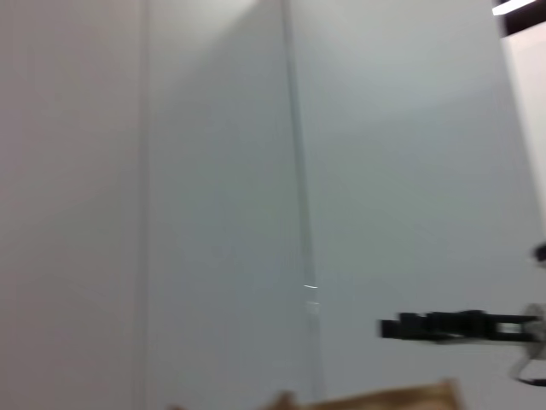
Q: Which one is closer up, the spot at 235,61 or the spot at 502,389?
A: The spot at 502,389
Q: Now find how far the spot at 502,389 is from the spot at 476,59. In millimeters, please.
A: About 541 millimeters
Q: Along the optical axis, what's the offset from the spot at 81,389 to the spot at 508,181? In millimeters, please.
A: About 294 millimeters
